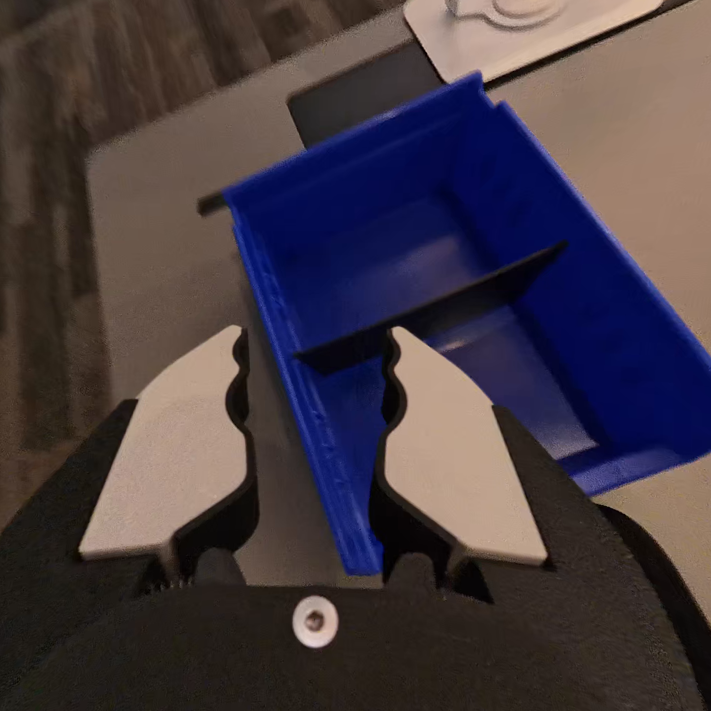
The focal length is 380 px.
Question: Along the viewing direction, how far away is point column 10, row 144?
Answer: Around 167.3 centimeters.

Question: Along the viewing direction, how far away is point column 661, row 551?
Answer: Around 26.2 centimeters.

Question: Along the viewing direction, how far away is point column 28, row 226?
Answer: Around 148.3 centimeters.

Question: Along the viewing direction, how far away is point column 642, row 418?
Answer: Around 27.2 centimeters.

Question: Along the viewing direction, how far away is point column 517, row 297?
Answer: Around 33.5 centimeters.

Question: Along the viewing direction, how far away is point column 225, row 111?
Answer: Around 46.2 centimeters.

